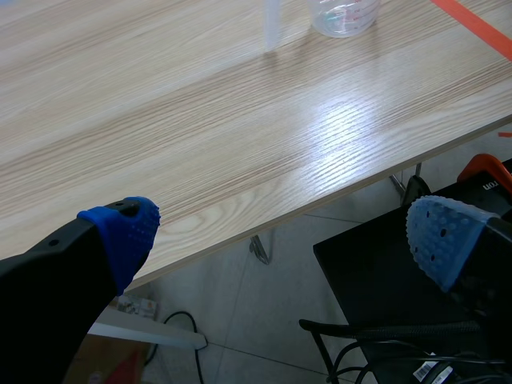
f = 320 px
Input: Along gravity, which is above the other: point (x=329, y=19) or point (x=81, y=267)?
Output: Point (x=81, y=267).
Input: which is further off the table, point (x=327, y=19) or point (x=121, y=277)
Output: Point (x=121, y=277).
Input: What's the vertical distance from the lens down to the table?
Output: 24.4 centimetres.
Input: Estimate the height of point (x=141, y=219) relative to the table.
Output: 16.1 centimetres.
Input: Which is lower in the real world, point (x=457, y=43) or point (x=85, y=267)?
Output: Point (x=457, y=43).
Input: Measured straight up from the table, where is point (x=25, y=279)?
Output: 18.9 centimetres.
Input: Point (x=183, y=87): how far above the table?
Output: 0.0 centimetres.
